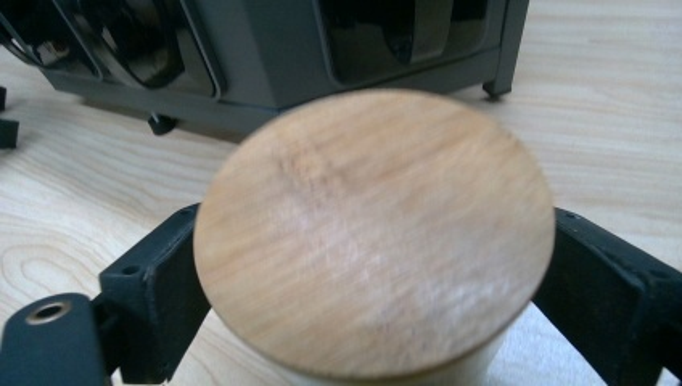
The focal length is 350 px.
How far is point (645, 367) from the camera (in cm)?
6.1
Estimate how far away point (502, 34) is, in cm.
18.2
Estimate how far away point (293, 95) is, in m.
0.173
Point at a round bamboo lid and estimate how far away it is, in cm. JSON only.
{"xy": [375, 234], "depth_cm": 6.2}
